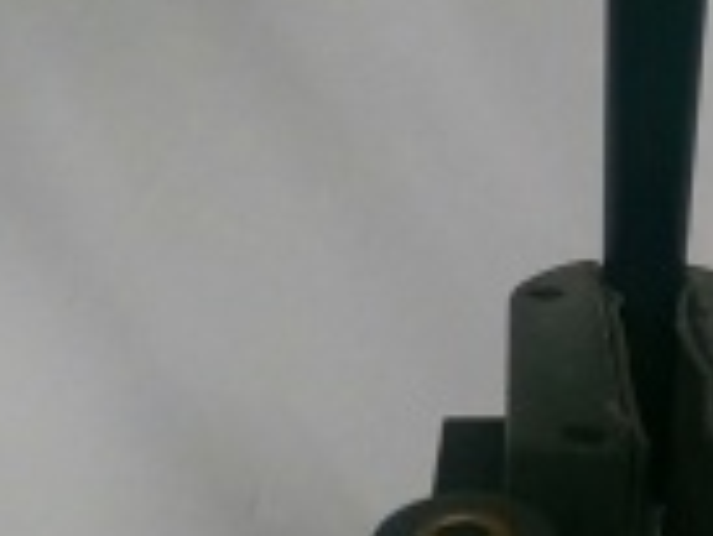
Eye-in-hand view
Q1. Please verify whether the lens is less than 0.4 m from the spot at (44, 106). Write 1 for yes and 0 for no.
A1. 1

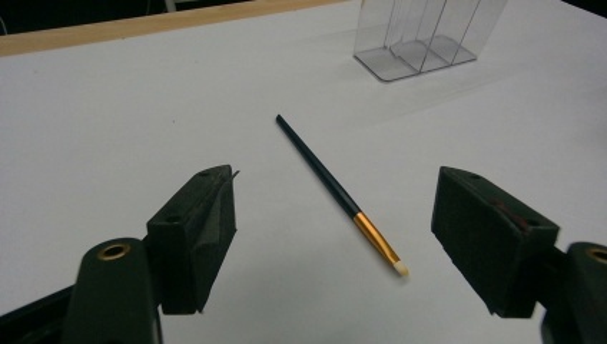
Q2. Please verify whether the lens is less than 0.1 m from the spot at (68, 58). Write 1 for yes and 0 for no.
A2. 0

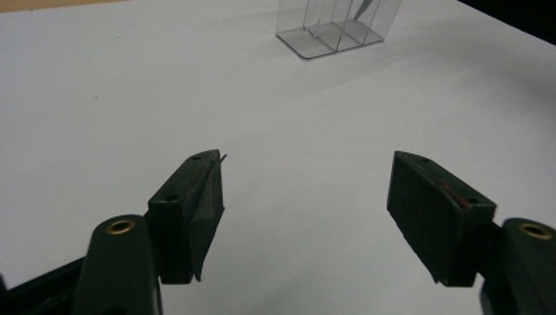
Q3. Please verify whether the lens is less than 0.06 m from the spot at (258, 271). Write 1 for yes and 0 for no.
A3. 0

